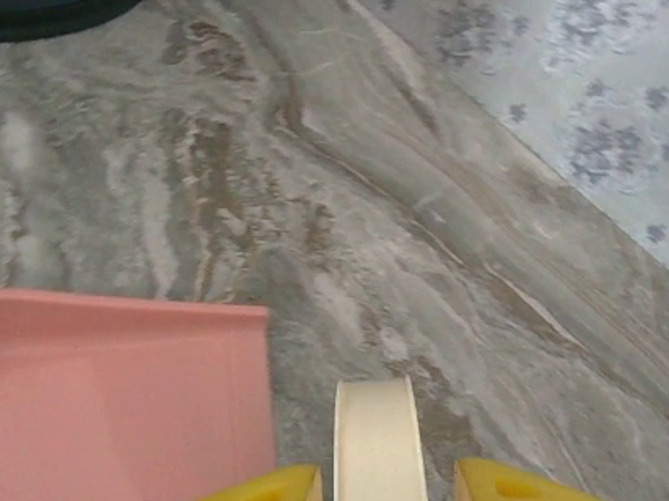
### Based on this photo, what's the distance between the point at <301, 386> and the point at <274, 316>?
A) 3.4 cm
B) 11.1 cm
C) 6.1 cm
A

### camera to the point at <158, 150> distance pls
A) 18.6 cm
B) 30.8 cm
B

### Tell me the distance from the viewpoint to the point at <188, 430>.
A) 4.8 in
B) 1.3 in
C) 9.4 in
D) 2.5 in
C

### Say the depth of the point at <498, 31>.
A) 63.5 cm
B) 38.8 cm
B

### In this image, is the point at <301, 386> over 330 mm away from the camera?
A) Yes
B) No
B

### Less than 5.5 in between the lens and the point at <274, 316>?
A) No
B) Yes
A

